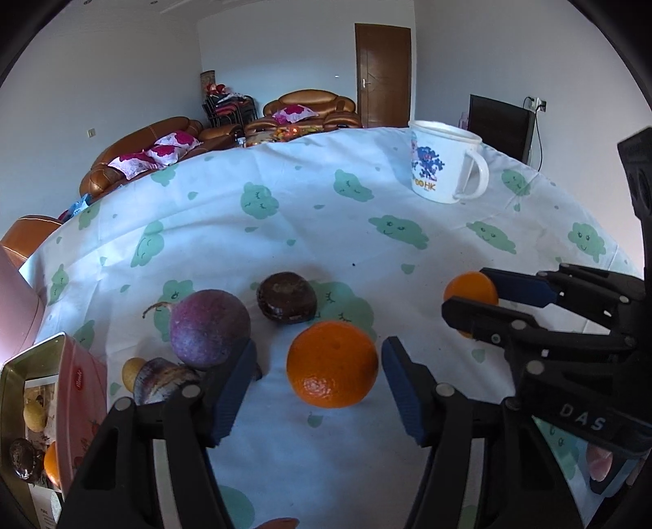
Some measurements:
[request] If the dark wrinkled fruit at [286, 298] is dragged toward the small yellow fruit at [132, 366], which side of the dark wrinkled fruit at [286, 298] leads, right or left?
[reply] left
[request] If the camera photo were rotated 180 degrees, which side of the white mug would the small yellow fruit at [132, 366] appear on: left or right?
[reply] right
[request] Seen from in front of a backlit sign showing this photo, does the dark wrinkled fruit at [286, 298] appear to the left or right of the white mug?
[reply] left
[request] With y growing downward, would a filter keeping objects whose y is smaller than the y of the white mug keep the dark wrinkled fruit at [286, 298]?
[reply] no
[request] If a robot cleared objects in order of distance from the camera, farthest first, would the white mug be cleared before the small yellow fruit at [132, 366]?
[reply] yes
[request] Is it false that the dark wrinkled fruit at [286, 298] is smaller than the white mug in real life?
[reply] no
